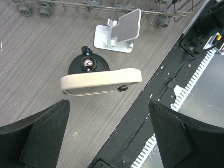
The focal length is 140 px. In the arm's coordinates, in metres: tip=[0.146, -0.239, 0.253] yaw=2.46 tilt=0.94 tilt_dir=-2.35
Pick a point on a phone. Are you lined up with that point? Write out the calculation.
Phone: at (101, 79)
Spot straight below the gripper: (98, 95)
Offset right in the image ≈ -0.011 m (measured parallel to the ground, though from here the point appears right of the landing spot)
Offset up in the image ≈ 0.022 m
Image right, in the arm's axes = (cos(yaw), sin(yaw)) = (cos(2.46), sin(2.46)) = (-0.777, 0.630)
Image up, in the arm's axes = (-sin(yaw), cos(yaw)) = (-0.630, -0.777)
Move = offset right × image right + offset up × image up = -0.011 × (-0.777, 0.630) + 0.022 × (-0.630, -0.777) = (-0.005, -0.024) m
Goal = tip + move = (0.146, -0.239) + (-0.005, -0.024) = (0.141, -0.263) m
Distance to move = √((-0.005)² + (-0.024)²) = 0.025 m
Lined up (within 0.02 m)? 0.025 ≥ 0.02, so no
